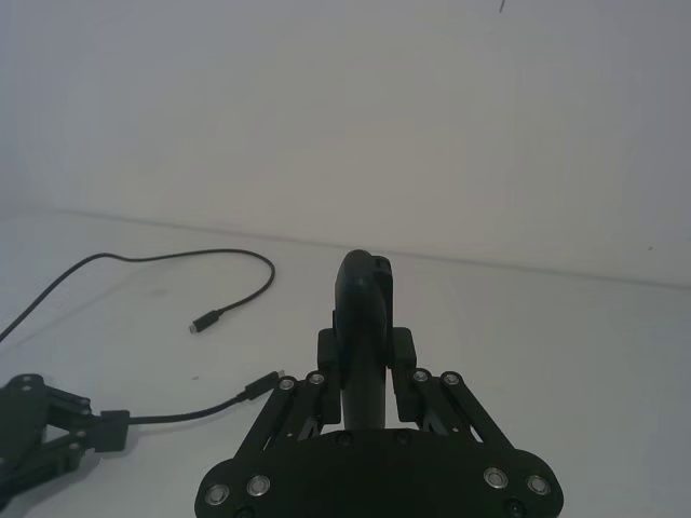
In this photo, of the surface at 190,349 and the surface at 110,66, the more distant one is the surface at 110,66.
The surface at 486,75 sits 50.3cm from the camera.
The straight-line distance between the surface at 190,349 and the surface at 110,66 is 48.3cm.
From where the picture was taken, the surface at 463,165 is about 56.3cm away.
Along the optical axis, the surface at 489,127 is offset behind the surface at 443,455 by 42.3cm.
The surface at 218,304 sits 51.0cm from the camera.
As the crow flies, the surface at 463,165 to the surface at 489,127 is 5.7cm.
